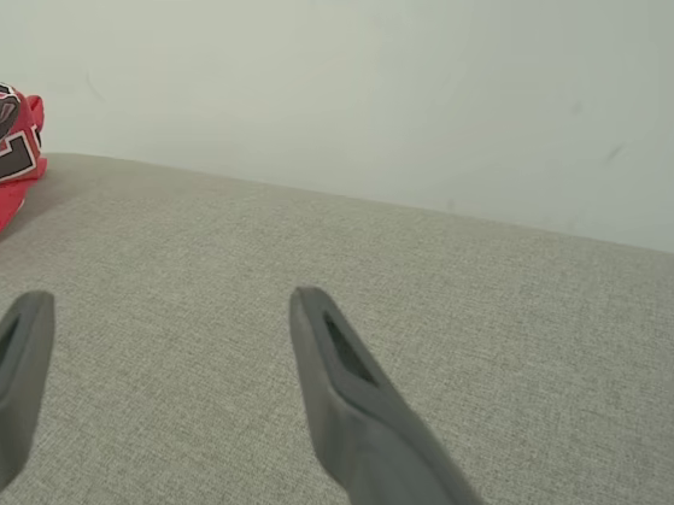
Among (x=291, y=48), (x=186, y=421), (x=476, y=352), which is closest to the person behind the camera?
(x=186, y=421)

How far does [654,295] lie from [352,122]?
375 mm

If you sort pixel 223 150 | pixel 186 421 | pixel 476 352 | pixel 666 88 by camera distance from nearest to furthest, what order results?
1. pixel 186 421
2. pixel 476 352
3. pixel 666 88
4. pixel 223 150

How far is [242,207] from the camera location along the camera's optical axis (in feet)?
1.420

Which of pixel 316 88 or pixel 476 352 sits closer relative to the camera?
pixel 476 352

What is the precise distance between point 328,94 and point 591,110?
23.7 cm

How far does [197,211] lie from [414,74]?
282 mm

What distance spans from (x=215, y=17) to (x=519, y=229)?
428mm

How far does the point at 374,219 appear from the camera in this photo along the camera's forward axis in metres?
0.412

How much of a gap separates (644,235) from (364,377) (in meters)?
0.558

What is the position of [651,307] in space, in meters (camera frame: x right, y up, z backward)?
(0.149, -0.028, -0.328)

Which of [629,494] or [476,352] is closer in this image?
[629,494]

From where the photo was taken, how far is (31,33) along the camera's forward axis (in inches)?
30.24

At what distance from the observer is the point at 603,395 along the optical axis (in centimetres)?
26.8

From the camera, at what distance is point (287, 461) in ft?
0.744

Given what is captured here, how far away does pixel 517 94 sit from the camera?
579mm

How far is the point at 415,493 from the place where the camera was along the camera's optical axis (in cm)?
7.4

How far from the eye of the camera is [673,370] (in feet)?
0.933

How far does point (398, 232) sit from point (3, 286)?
0.250 m

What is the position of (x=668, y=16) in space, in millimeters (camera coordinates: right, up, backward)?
(242, 176, -518)

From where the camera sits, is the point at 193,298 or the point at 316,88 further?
the point at 316,88

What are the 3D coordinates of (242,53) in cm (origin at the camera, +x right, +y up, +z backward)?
(-10.3, 21.9, -66.3)

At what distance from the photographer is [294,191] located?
17.99 inches
